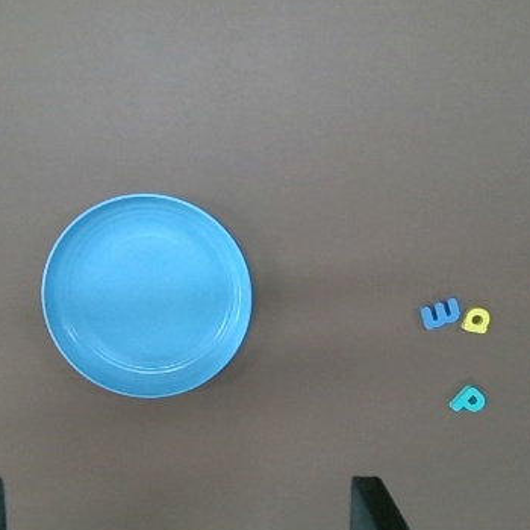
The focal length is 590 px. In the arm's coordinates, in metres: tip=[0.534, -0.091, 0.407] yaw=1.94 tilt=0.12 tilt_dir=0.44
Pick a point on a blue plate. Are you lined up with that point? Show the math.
Blue plate: pixel (146, 276)
Going straight down, the gripper lands at: (202, 244)
Error right in the image ≈ -0.056 m
Error up in the image ≈ -0.030 m
Image right, in the arm's axes = (cos(yaw), sin(yaw)) = (cos(1.94), sin(1.94)) = (-0.361, 0.933)
Image up, in the arm's axes = (-sin(yaw), cos(yaw)) = (-0.933, -0.361)
Move = error right × image right + error up × image up = -0.056 × (-0.361, 0.933) + (-0.030) × (-0.933, -0.361) = (0.048, -0.041) m
Target = tip + move = (0.534, -0.091) + (0.048, -0.041) = (0.582, -0.132) m
Distance to move = √(0.048² + (-0.041)²) = 0.063 m
Lined up (within 0.02 m)? 0.063 ≥ 0.02, so no
